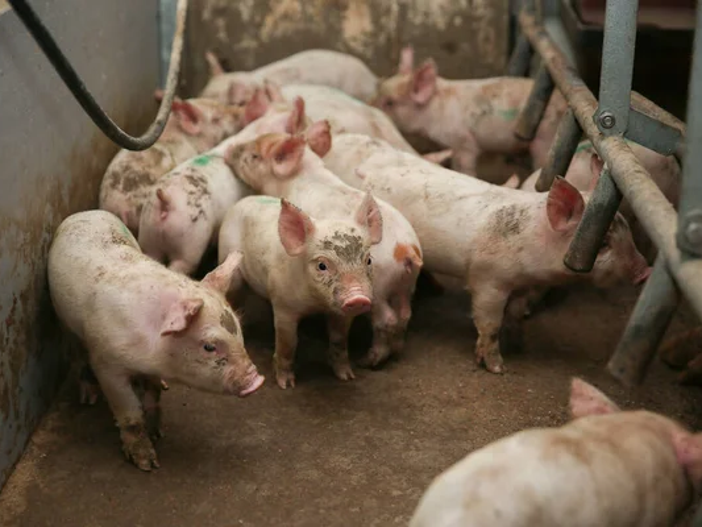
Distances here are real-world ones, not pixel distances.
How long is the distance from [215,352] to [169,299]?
240 millimetres

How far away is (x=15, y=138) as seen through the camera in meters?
3.48

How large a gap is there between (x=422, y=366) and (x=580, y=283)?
3.93 ft

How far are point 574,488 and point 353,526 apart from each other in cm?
113

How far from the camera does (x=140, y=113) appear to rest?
564 cm

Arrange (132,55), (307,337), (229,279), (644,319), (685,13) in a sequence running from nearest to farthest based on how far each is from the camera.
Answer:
(644,319), (229,279), (307,337), (132,55), (685,13)

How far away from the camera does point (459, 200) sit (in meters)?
4.27

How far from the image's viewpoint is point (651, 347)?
9.96 ft

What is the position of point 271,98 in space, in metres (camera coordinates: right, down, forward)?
(-0.44, -0.93, 5.56)

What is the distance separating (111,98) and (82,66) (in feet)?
1.75

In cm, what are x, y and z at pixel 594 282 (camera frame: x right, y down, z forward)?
(97, 8, 396)

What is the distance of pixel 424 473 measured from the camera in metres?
3.46

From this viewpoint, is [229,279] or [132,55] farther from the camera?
[132,55]

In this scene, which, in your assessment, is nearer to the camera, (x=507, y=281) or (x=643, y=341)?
(x=643, y=341)

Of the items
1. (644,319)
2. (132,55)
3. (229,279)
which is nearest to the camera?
(644,319)

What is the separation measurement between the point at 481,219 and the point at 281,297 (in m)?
0.90

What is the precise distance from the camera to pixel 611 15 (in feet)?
11.1

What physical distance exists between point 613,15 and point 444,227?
3.96 feet

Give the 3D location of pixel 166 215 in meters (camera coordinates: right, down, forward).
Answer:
(-0.80, -0.21, 4.32)

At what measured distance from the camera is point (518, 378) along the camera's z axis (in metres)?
4.16

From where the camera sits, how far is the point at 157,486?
3382 mm

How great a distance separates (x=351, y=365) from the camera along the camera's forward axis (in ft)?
14.1

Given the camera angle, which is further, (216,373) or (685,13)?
(685,13)
